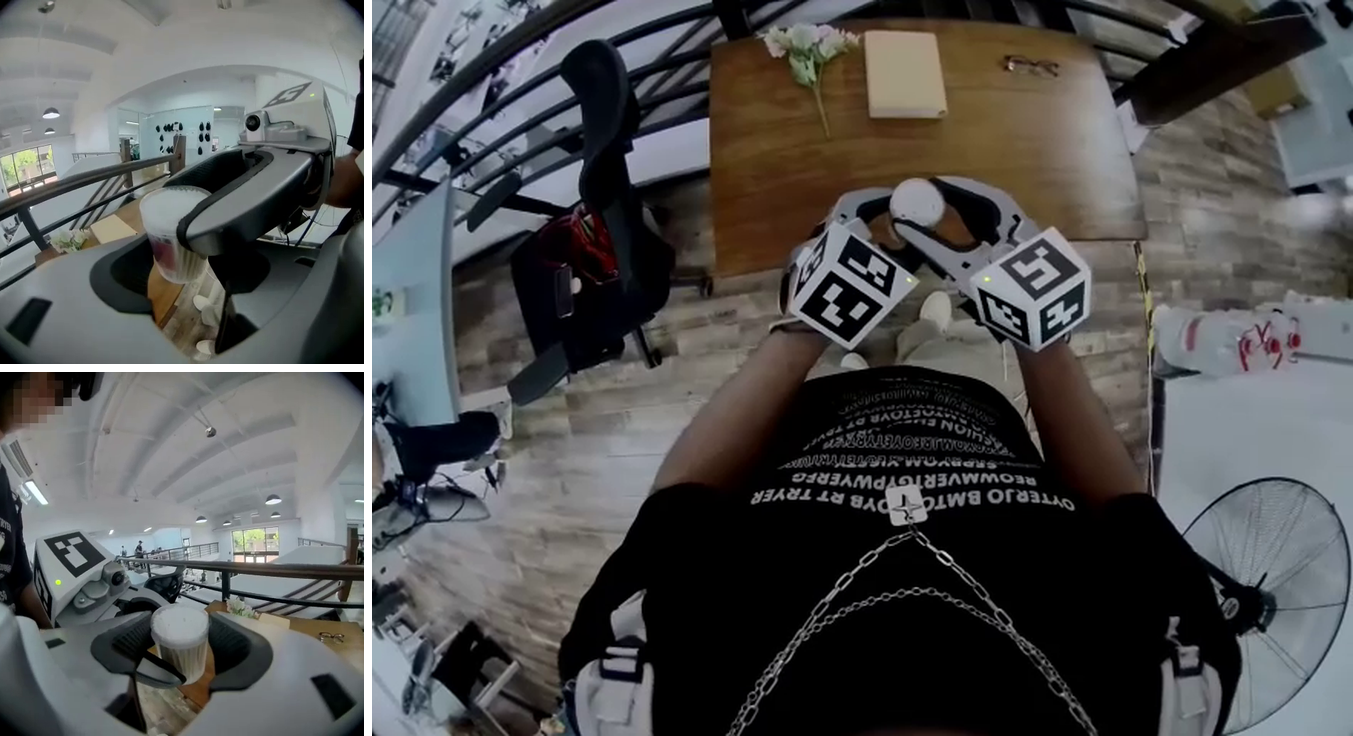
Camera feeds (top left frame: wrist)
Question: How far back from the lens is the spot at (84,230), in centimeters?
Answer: 43.3 centimeters

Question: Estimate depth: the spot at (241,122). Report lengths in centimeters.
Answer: 542.9 centimeters

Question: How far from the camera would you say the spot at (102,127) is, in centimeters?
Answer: 253.3 centimeters

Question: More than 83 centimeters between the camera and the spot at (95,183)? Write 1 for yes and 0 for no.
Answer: 1

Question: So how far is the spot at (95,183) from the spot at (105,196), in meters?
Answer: 0.328 meters

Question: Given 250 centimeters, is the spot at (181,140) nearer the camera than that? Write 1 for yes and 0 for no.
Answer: 1

